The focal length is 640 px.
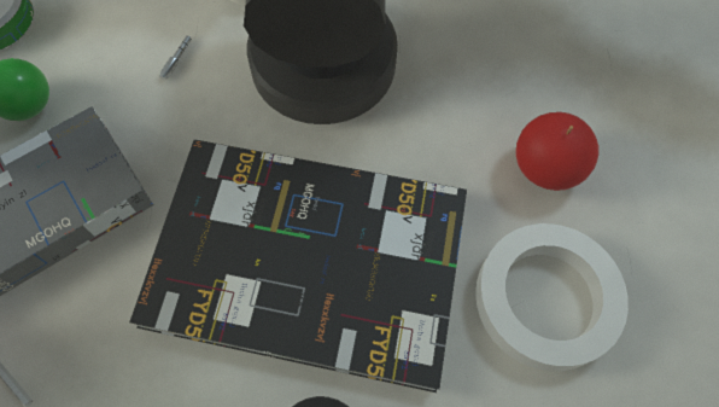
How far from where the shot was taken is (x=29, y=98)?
1.816ft

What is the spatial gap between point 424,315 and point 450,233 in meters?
0.072

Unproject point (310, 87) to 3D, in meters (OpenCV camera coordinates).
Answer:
(-0.044, -0.104, 0.566)

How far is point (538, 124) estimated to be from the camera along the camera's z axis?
20.93 inches

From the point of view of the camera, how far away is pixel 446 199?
542 millimetres

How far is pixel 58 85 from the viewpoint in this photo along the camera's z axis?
605mm

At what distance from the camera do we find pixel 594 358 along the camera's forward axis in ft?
1.603

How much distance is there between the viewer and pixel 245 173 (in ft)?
1.800

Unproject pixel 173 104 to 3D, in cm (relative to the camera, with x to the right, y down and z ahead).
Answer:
(-17.7, -9.4, 59.8)

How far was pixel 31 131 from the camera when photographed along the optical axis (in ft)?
1.919

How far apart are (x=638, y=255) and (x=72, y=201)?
475 mm

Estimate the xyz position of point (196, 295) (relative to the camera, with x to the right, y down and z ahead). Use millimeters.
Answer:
(-130, 72, 506)

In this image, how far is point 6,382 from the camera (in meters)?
0.492

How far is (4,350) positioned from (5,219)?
10.5cm

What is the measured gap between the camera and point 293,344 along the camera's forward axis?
0.493 metres
